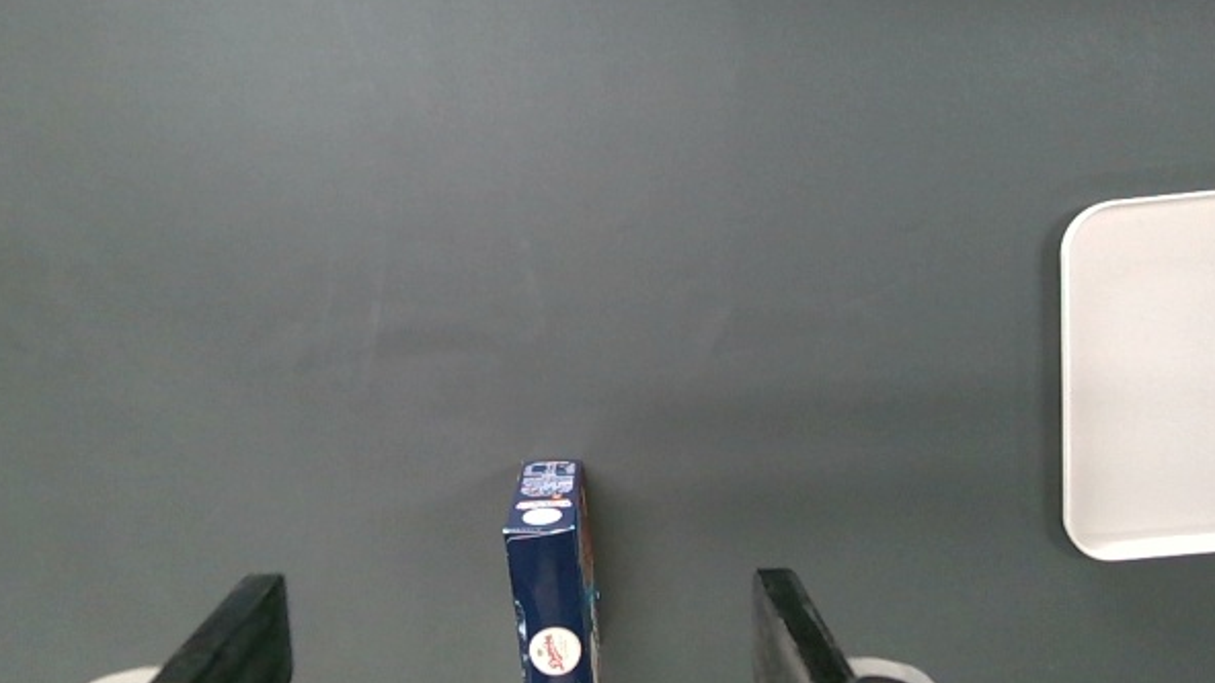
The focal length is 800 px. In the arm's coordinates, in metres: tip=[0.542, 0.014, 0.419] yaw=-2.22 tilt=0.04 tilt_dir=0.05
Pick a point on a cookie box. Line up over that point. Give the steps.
Cookie box: pixel (557, 610)
Going straight down, the gripper lands at: (568, 312)
Gap right in the picture ≈ -0.005 m
Gap up in the picture ≈ -0.168 m
Picture right, in the arm's axes = (cos(yaw), sin(yaw)) = (cos(-2.22), sin(-2.22)) = (-0.605, -0.797)
Picture up, in the arm's axes = (-sin(yaw), cos(yaw)) = (0.797, -0.605)
Move = gap right · picture right + gap up · picture up = -0.005 · (-0.605, -0.797) + (-0.168) · (0.797, -0.605) = (-0.131, 0.106) m
Goal = tip + move = (0.542, 0.014) + (-0.131, 0.106) = (0.411, 0.120) m
Distance to move = √((-0.131)² + 0.106²) = 0.169 m
Already lined up (within 0.02 m)? 0.169 ≥ 0.02, so no
